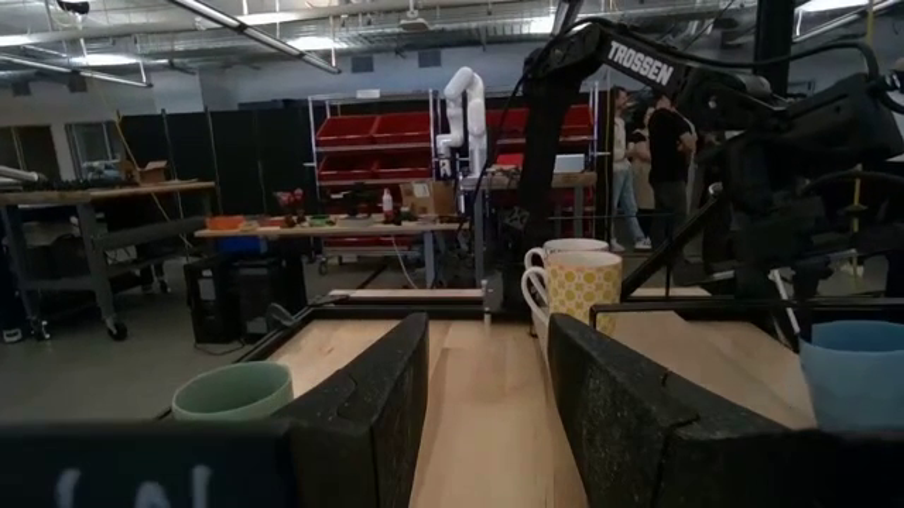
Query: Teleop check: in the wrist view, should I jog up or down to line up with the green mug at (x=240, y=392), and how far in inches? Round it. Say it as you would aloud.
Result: Down: seven inches
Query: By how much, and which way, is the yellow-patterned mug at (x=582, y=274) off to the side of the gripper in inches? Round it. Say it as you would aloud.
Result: Right: five inches
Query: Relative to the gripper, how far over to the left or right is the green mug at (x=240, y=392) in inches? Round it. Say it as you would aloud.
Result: Left: eight inches
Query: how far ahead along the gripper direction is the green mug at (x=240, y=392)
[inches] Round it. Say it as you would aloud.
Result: Nine inches
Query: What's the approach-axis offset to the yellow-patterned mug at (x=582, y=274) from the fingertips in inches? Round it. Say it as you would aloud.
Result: Fourteen inches
